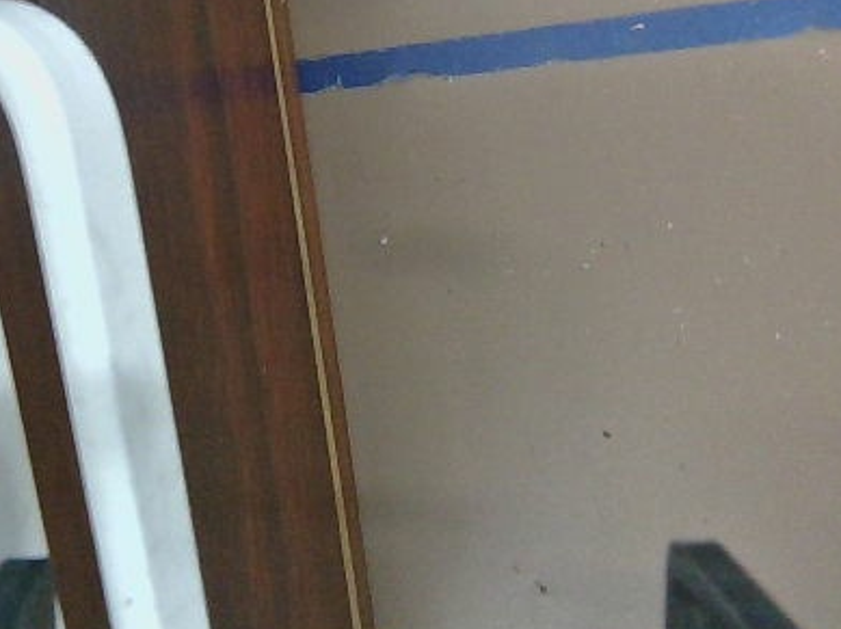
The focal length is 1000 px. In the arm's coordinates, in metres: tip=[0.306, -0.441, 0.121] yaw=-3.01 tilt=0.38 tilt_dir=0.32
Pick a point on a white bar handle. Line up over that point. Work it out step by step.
White bar handle: pixel (81, 379)
Where the gripper would land: (491, 343)
Gap right in the image ≈ -0.020 m
Gap up in the image ≈ 0.044 m (as if seen from straight overhead; perspective puts the point's pixel below the landing spot)
Image right, in the arm's axes = (cos(yaw), sin(yaw)) = (cos(-3.01), sin(-3.01)) = (-0.991, -0.131)
Image up, in the arm's axes = (-sin(yaw), cos(yaw)) = (0.131, -0.991)
Move = gap right * image right + gap up * image up = -0.020 * (-0.991, -0.131) + 0.044 * (0.131, -0.991) = (0.026, -0.041) m
Goal = tip + move = (0.306, -0.441) + (0.026, -0.041) = (0.332, -0.482) m
Distance to move = sqrt(0.026^2 + (-0.041)^2) = 0.049 m
Lined up before moving (within 0.02 m)? 0.049 >= 0.02, so no
